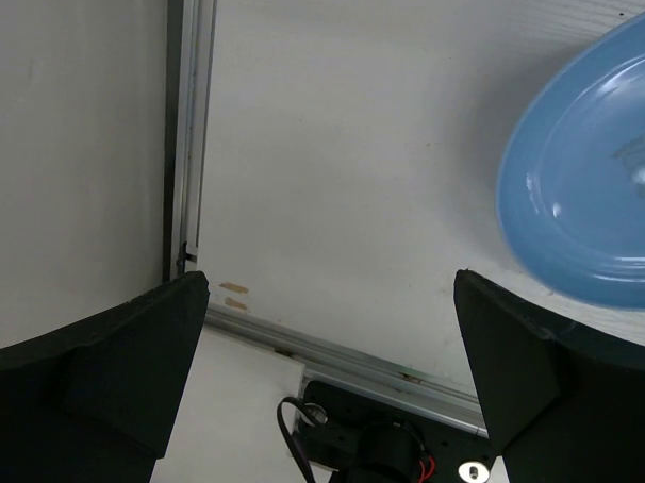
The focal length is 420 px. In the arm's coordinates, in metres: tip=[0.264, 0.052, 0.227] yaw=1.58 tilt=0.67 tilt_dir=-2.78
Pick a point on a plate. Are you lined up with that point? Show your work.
Plate: pixel (590, 180)
Where the gripper would land if it went straight down: (404, 186)
Error right in the image ≈ 0.139 m
Error up in the image ≈ 0.010 m
Image right, in the arm's axes = (cos(yaw), sin(yaw)) = (cos(1.58), sin(1.58)) = (-0.009, 1.000)
Image up, in the arm's axes = (-sin(yaw), cos(yaw)) = (-1.000, -0.009)
Move = error right × image right + error up × image up = 0.139 × (-0.009, 1.000) + 0.010 × (-1.000, -0.009) = (-0.011, 0.139) m
Goal = tip + move = (0.264, 0.052) + (-0.011, 0.139) = (0.253, 0.191) m
Distance to move = √((-0.011)² + 0.139²) = 0.139 m
Lined up (within 0.02 m)? 0.139 ≥ 0.02, so no
